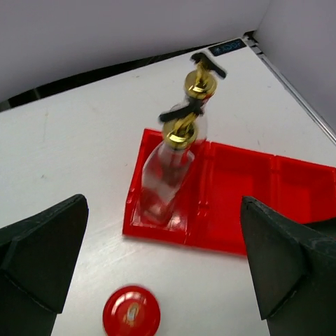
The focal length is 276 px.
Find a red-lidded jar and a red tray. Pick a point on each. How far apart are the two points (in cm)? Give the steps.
Red-lidded jar: at (132, 311), depth ≈ 31.0 cm
Red tray: at (304, 190), depth ≈ 55.8 cm
Difference in the image plane ≈ 33.6 cm
Depth difference = 55.8 - 31.0 = 24.8 cm
Total distance = √(difference in the image plane² + depth difference²) = √(33.6² + 24.8²) = 41.8 cm
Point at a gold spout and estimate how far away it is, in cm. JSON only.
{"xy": [180, 134], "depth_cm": 26.3}
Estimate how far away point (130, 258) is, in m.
0.461
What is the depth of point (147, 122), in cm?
57.9
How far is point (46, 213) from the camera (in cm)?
11.2
